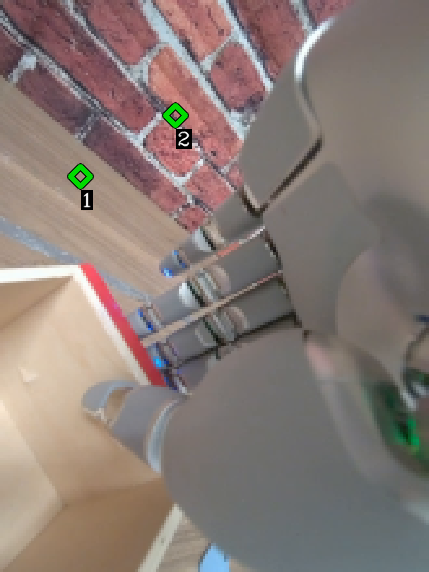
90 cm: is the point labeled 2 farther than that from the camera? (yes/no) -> No.
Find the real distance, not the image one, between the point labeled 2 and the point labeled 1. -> 17.7 cm.
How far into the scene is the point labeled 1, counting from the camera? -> 38.6 cm.
